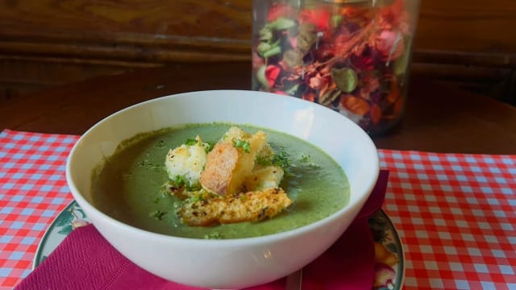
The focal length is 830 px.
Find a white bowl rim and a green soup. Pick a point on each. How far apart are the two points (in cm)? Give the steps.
White bowl rim: pixel (235, 239), depth ≈ 38.1 cm
Green soup: pixel (157, 208), depth ≈ 44.1 cm
Difference across the image ≈ 4.4 cm
Depth difference = 44.1 − 38.1 = 6.0 cm
Distance = √(difference across the image² + depth difference²) = √(4.4² + 6.0²) = 7.4 cm
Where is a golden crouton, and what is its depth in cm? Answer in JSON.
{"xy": [236, 208], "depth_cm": 42.2}
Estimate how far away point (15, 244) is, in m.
0.480
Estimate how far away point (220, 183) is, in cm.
43.6
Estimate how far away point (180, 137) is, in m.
0.525
